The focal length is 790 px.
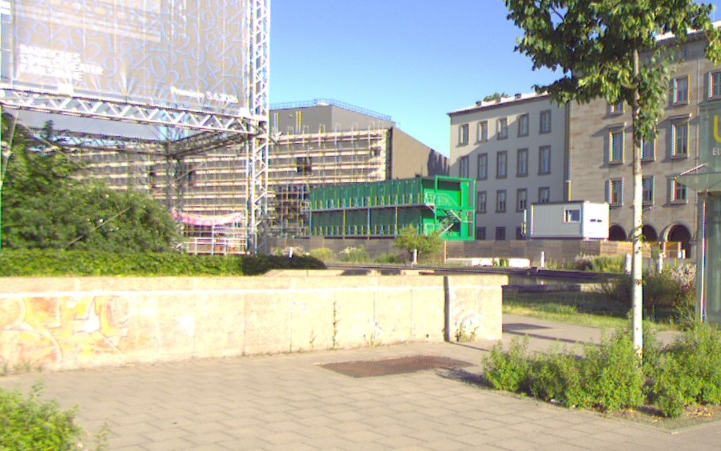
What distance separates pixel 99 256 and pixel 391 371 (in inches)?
298

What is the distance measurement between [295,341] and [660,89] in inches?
207

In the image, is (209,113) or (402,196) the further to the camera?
(402,196)

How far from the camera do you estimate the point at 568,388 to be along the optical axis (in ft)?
23.1

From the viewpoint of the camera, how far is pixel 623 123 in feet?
233

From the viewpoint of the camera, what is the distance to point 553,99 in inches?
332

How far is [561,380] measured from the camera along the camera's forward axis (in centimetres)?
724

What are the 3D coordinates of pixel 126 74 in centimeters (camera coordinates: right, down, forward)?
(-422, -266, 1581)

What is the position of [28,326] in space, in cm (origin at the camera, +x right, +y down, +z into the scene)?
(-327, 99, 860)

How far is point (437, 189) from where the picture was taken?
74.7 metres

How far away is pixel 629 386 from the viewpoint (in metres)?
6.87

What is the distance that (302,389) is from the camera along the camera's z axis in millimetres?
7524

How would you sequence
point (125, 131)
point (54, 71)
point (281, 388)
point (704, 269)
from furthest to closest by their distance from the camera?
1. point (125, 131)
2. point (54, 71)
3. point (704, 269)
4. point (281, 388)

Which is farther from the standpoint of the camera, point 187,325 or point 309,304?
point 309,304

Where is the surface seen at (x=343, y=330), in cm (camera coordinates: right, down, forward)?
(-20, 132, 1048)

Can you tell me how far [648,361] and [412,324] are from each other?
4395 mm

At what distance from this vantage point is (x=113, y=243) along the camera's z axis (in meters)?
15.7

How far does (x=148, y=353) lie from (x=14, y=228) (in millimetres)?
8219

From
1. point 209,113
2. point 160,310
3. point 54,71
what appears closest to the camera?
point 160,310

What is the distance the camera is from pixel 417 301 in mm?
11122

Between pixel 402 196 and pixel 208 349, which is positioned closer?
pixel 208 349

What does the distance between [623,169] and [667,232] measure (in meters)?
7.77

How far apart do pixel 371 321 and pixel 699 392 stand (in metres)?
4.70
